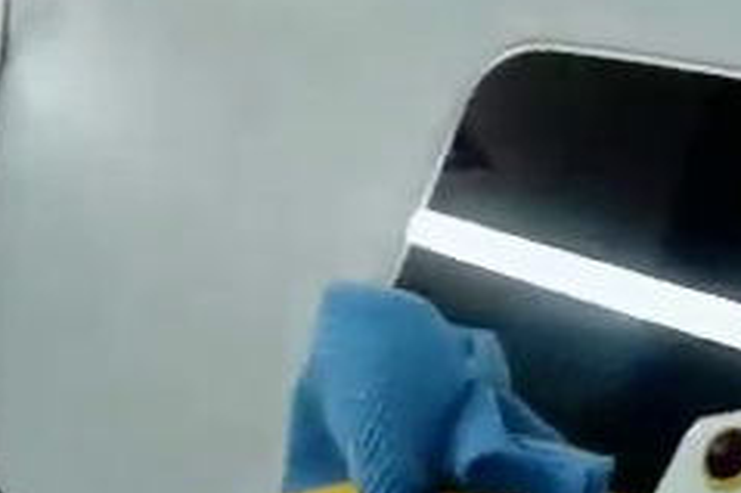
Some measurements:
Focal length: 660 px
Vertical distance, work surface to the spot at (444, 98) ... 0.0cm
